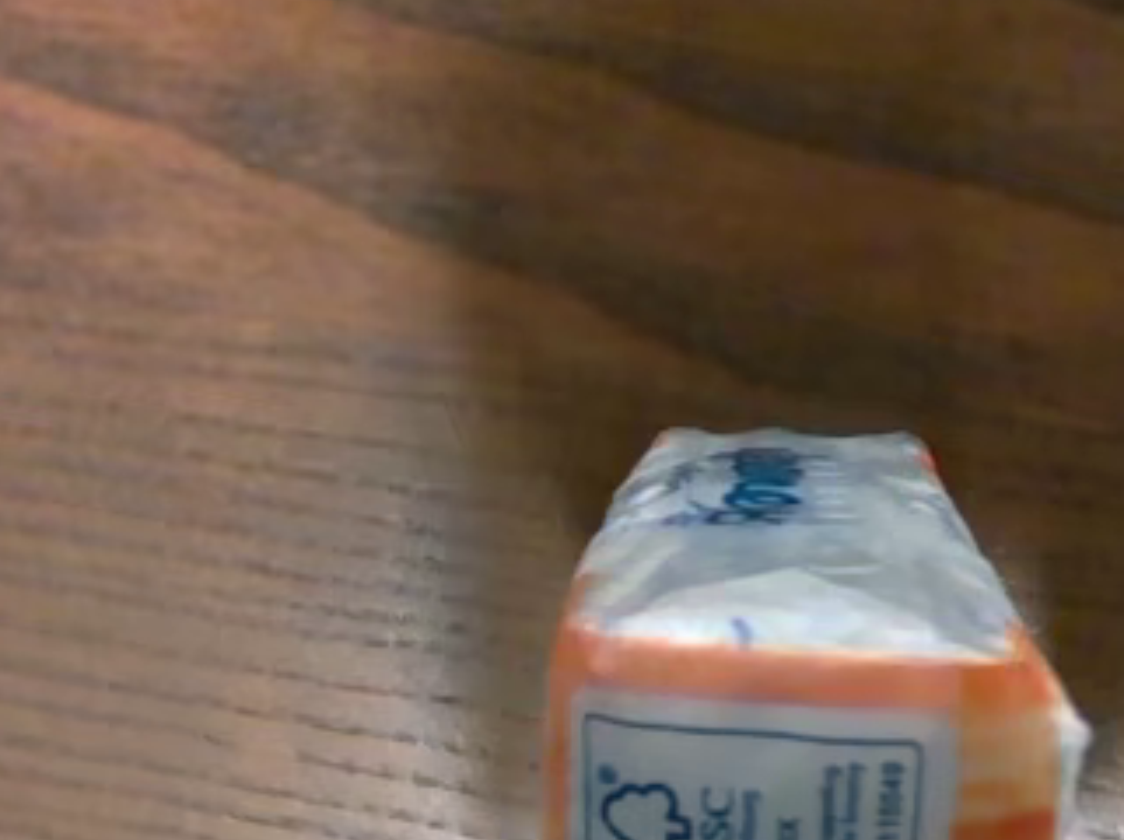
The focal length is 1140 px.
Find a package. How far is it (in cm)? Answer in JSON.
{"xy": [814, 733], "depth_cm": 6.5}
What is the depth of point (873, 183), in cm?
9.5
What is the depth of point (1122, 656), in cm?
10.5
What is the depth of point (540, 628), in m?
0.11
